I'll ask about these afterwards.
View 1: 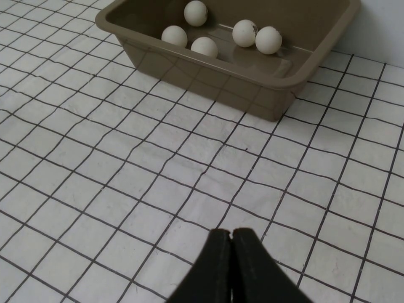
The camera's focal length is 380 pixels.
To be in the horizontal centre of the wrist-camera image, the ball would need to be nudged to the left.
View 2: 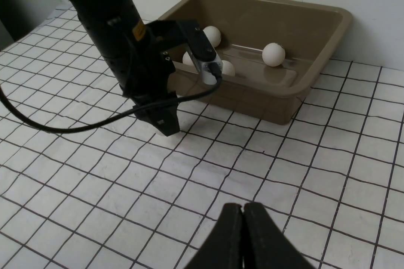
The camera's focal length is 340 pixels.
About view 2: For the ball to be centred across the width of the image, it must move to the left.
